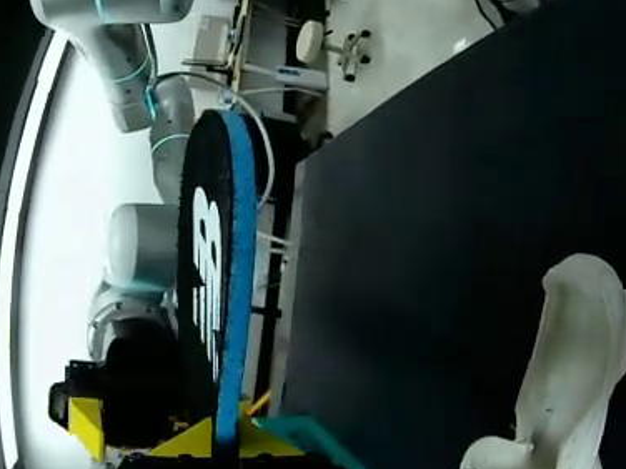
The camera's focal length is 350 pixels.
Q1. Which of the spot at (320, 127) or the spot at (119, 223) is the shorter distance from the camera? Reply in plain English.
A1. Pretty sure it's the spot at (119, 223).

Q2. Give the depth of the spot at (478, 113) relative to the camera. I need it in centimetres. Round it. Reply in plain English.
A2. The camera is 43cm from the spot at (478, 113).

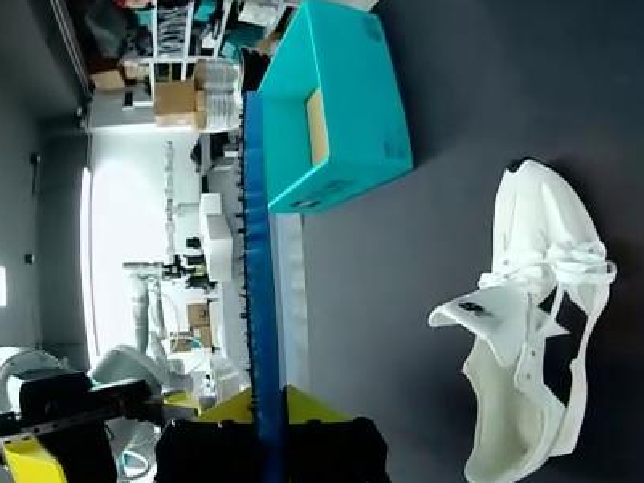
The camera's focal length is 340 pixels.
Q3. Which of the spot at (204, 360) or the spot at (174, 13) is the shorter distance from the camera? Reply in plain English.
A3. Pretty sure it's the spot at (174, 13).

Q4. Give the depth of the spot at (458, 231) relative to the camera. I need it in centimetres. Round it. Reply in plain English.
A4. The camera is 40cm from the spot at (458, 231).

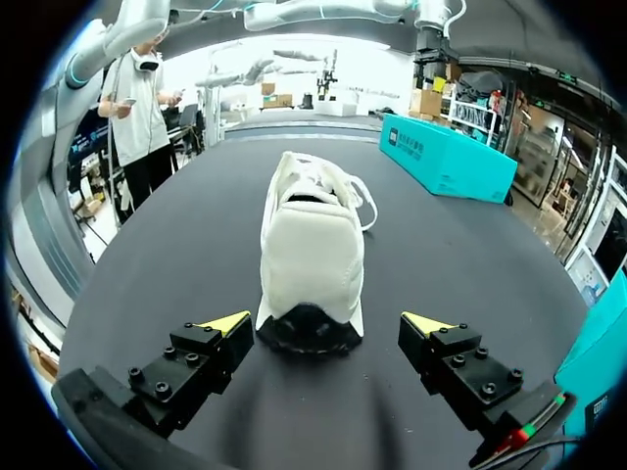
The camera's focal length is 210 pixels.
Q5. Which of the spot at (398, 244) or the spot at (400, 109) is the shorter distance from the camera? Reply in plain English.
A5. Pretty sure it's the spot at (398, 244).

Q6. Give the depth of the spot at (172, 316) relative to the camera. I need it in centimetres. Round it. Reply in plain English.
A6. The camera is 16cm from the spot at (172, 316).

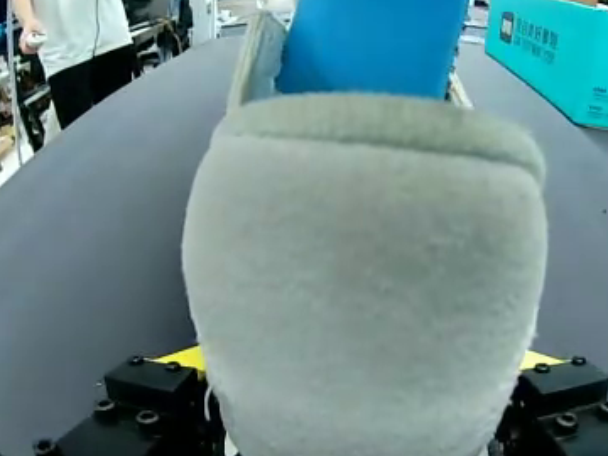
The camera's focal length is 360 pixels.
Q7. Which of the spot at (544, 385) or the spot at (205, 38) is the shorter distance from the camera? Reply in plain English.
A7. Pretty sure it's the spot at (544, 385).

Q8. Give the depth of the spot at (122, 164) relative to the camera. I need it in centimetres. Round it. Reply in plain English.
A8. The camera is 30cm from the spot at (122, 164).

